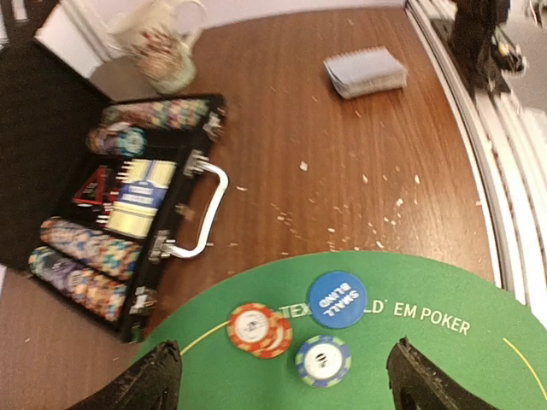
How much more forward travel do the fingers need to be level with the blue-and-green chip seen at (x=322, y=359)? I'd say 2.6 inches.
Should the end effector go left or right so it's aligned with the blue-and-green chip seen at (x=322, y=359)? Easy: right.
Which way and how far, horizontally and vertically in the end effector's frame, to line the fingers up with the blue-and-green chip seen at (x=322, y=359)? It's 1.1 inches right and 3.6 inches down.
